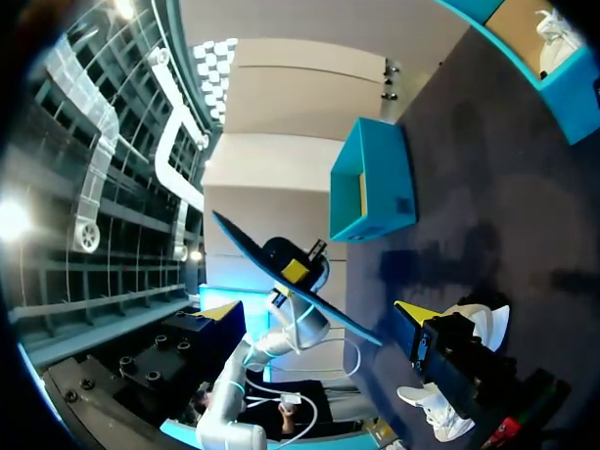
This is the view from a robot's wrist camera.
Weighing pixel (348, 275) against pixel (393, 135) for camera distance, the nearer is pixel (393, 135).
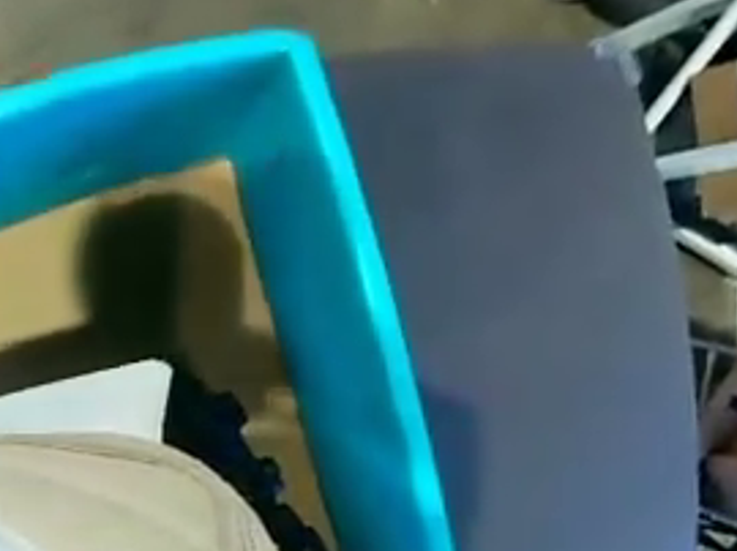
Weighing the shoebox seen at (339, 276) against pixel (350, 45) for camera distance, the nearer is the shoebox seen at (339, 276).
